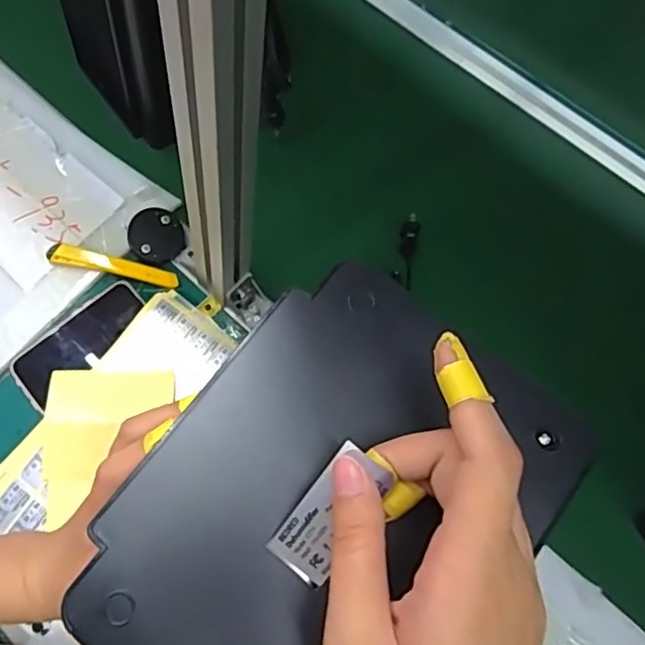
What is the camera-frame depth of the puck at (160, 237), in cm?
65.7
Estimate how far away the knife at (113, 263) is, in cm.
64.5
